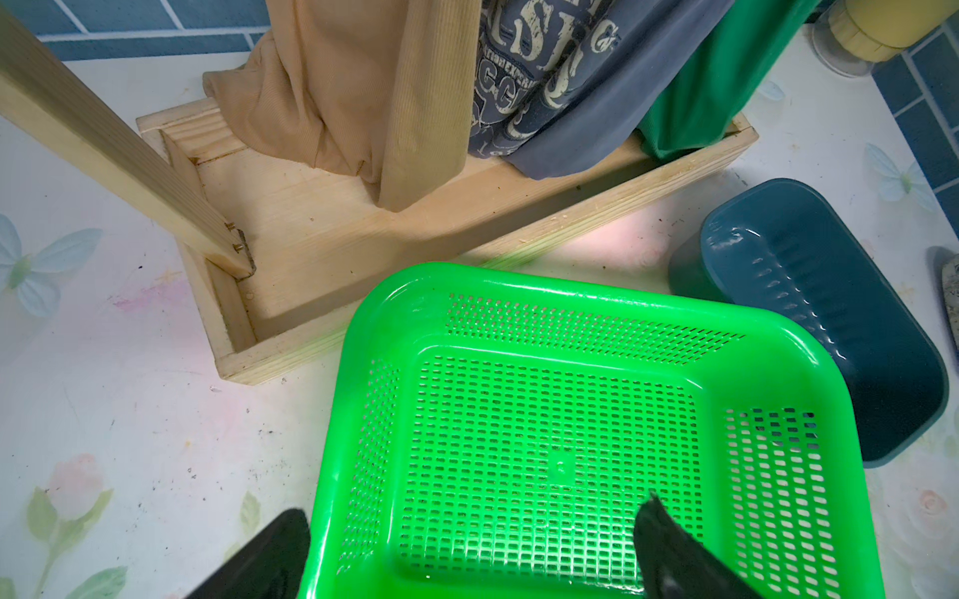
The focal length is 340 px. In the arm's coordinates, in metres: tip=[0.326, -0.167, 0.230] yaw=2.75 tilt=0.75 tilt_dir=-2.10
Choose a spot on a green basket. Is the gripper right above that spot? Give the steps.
Green basket: at (531, 400)
Where the gripper would land: (437, 449)
Offset right in the image ≈ 0.087 m
Offset up in the image ≈ 0.039 m
Image right, in the arm's axes = (cos(yaw), sin(yaw)) = (cos(2.75), sin(2.75)) = (-0.924, 0.382)
Image up, in the arm's axes = (-sin(yaw), cos(yaw)) = (-0.382, -0.924)
Move = offset right * image right + offset up * image up = 0.087 * (-0.924, 0.382) + 0.039 * (-0.382, -0.924) = (-0.095, -0.003) m
Goal = tip + move = (0.326, -0.167) + (-0.095, -0.003) = (0.231, -0.170) m
Length of the move = sqrt((-0.095)^2 + (-0.003)^2) = 0.095 m
Lined up (within 0.02 m)? 0.095 >= 0.02, so no
